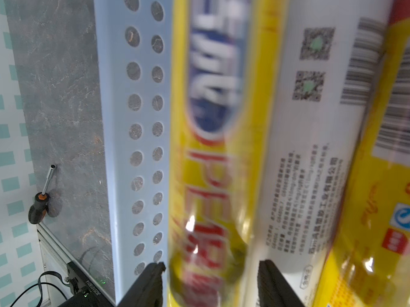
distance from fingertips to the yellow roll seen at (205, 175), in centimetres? Around 4.9 centimetres.
